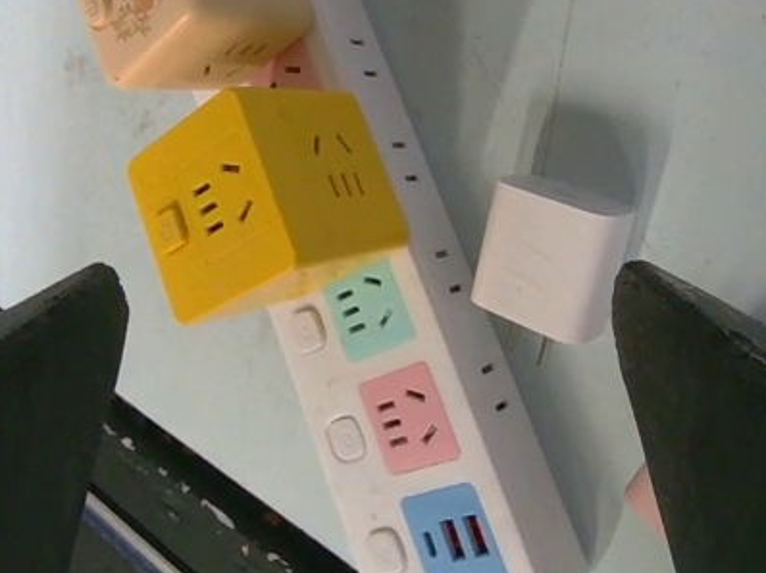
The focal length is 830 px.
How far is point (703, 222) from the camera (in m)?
0.250
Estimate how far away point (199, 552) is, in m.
0.411
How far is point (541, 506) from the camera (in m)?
0.274
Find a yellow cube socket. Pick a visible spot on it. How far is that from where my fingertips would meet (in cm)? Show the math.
Where the fingertips would meet: pixel (364, 276), depth ≈ 14.9 cm
Yellow cube socket: pixel (268, 204), depth ≈ 24.0 cm
Ahead = object depth − fingertip depth = 24.0 − 14.9 = 9.1 cm
Right of the fingertips ≈ -2.8 cm
Down from the fingertips ≈ -1.0 cm
Total distance = √(ahead² + right² + down²) = √(9.1² + (-2.8)² + (-1.0)²) = 9.6 cm
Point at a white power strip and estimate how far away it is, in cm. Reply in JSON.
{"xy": [466, 548], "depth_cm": 27.5}
